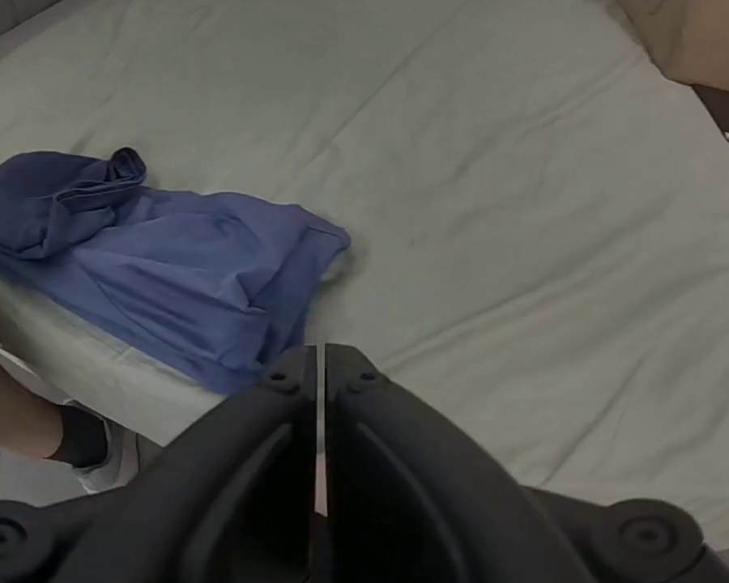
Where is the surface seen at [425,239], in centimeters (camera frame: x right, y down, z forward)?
(5.3, -4.4, 39.9)

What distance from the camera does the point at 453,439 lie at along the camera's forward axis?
8.0 centimetres

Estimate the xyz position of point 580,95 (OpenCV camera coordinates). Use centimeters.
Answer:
(29.6, -24.1, 53.5)

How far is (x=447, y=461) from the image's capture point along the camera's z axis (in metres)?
0.074

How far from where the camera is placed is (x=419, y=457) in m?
0.076

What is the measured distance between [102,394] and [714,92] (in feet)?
2.995

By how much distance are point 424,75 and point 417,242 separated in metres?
0.295

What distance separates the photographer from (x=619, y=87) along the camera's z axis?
0.553m

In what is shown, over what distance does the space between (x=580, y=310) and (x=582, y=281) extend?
0.030 m

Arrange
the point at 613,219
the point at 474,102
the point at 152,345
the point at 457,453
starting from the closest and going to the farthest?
the point at 457,453 → the point at 152,345 → the point at 613,219 → the point at 474,102

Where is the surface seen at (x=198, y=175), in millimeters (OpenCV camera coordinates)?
(-174, -117, 448)

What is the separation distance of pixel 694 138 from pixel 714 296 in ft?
0.856

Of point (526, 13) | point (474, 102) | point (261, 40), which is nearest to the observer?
point (474, 102)

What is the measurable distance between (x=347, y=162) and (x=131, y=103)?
0.337 meters

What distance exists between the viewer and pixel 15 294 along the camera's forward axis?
355 mm

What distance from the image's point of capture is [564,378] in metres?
0.322

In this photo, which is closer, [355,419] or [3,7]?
[355,419]

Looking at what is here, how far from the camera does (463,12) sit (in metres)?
0.700

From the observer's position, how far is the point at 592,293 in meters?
0.362

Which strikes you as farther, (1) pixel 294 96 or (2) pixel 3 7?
(2) pixel 3 7

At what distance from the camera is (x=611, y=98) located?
53.5 centimetres

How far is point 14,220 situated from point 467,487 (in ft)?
1.412

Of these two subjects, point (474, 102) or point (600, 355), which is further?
point (474, 102)
